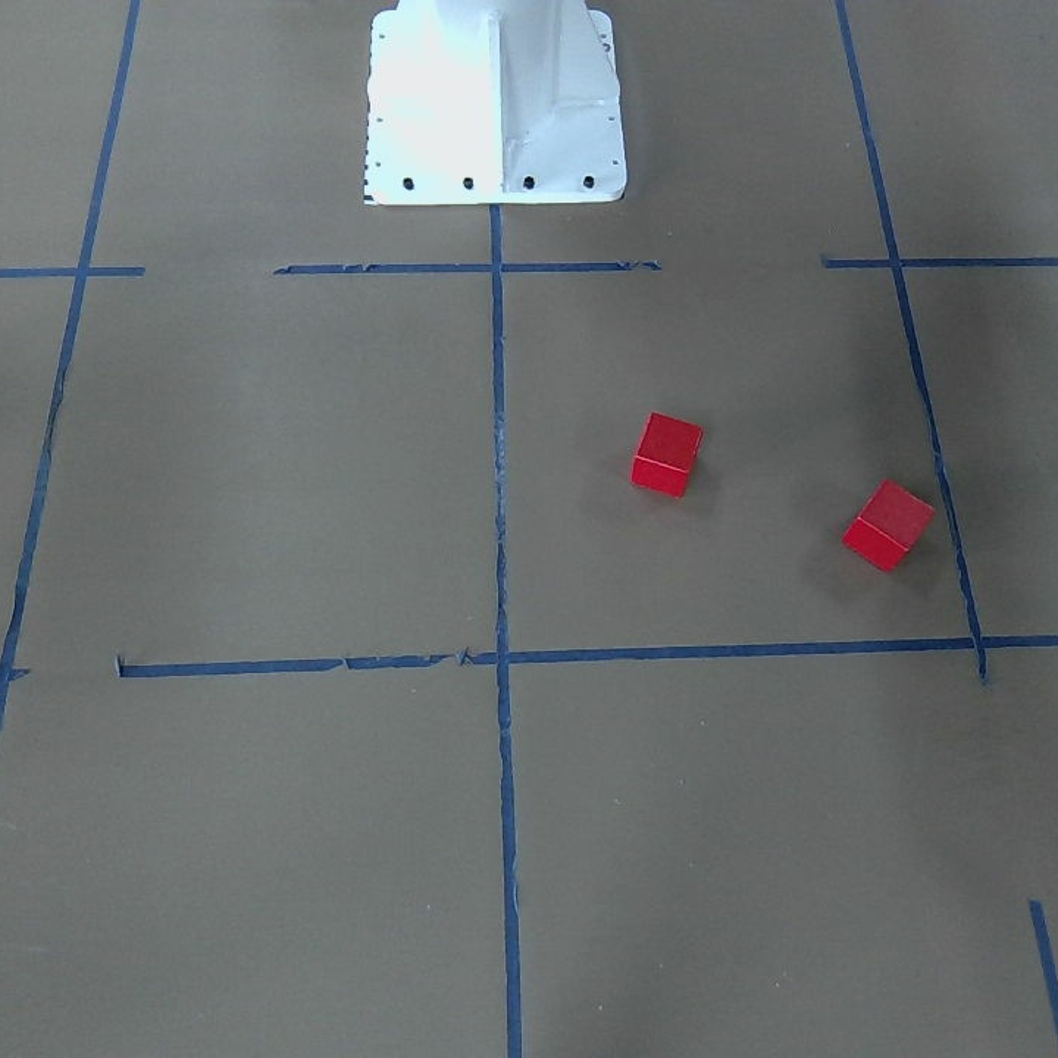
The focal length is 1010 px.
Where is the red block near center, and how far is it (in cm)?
(666, 456), 86.3 cm
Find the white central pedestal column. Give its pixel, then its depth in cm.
(469, 100), 99.6 cm
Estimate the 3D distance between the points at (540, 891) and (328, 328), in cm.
54.8
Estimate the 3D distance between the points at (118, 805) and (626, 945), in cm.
40.1
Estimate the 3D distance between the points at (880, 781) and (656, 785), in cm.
18.1
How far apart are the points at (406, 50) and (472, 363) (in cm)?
32.5
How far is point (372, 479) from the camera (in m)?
0.896
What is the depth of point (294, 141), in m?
1.058
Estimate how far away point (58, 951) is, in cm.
73.1
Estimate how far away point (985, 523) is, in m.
0.908
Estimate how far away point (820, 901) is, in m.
0.768
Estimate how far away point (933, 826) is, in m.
0.795
